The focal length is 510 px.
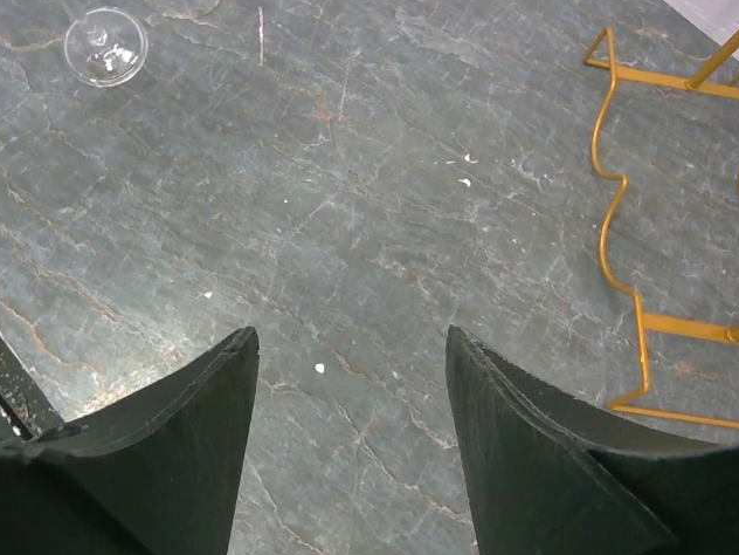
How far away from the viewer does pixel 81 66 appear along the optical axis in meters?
0.418

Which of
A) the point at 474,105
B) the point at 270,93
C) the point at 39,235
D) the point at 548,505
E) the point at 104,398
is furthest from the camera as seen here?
the point at 474,105

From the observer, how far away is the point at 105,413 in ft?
0.273

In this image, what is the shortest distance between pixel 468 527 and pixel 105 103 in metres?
0.429

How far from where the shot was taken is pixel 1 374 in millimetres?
328

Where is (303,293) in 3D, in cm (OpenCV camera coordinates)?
(-5.0, 1.2, 38.0)

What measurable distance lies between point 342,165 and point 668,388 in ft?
1.035

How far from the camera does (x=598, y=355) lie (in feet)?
1.314

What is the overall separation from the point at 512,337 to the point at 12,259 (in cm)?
37.6

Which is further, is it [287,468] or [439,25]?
[439,25]

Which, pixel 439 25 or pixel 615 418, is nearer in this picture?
pixel 615 418

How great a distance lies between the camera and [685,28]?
1.810ft

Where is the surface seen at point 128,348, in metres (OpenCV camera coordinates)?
(-0.169, 0.049, 0.346)

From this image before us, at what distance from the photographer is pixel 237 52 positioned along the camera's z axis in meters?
0.449

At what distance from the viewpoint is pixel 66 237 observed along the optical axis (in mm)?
366

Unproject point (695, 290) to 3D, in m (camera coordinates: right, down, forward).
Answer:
(0.278, 0.012, 0.436)

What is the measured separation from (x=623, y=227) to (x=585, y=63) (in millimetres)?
180

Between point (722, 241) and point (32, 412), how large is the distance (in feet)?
1.864

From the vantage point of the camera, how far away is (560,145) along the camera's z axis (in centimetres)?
46.8

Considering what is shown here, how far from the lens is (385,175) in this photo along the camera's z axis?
427 millimetres

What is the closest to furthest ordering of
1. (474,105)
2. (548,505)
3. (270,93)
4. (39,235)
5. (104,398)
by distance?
1. (548,505)
2. (104,398)
3. (39,235)
4. (270,93)
5. (474,105)

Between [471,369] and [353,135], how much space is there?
13.86 inches

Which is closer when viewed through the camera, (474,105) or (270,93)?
(270,93)
